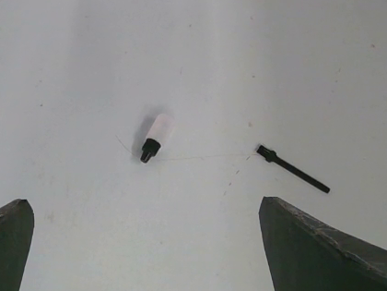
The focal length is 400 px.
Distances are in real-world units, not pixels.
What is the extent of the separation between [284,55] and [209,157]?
0.522 ft

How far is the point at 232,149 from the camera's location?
41.9 centimetres

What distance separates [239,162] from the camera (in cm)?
41.4

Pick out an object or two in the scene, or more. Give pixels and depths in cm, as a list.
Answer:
- thin black stick (292, 168): 41.3 cm

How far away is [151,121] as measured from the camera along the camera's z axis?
42.6 cm

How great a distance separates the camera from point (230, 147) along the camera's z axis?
42.0cm

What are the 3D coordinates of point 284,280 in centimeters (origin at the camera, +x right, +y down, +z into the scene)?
(2.8, 4.2, 12.6)

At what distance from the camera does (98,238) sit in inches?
14.49

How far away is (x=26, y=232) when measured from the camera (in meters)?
0.14

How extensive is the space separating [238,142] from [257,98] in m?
0.06

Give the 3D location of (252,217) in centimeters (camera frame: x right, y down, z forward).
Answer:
(5.6, 7.0, 39.0)

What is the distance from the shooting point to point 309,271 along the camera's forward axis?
0.11 meters

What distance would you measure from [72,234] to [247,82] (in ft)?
0.82

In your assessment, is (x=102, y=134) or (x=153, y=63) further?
(x=153, y=63)

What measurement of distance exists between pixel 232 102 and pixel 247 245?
0.511ft

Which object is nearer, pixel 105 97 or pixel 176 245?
pixel 176 245

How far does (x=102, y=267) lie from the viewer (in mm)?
357

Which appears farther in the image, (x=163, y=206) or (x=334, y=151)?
(x=334, y=151)
